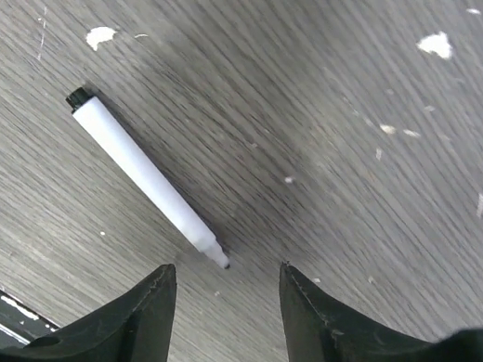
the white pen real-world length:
8.4 cm
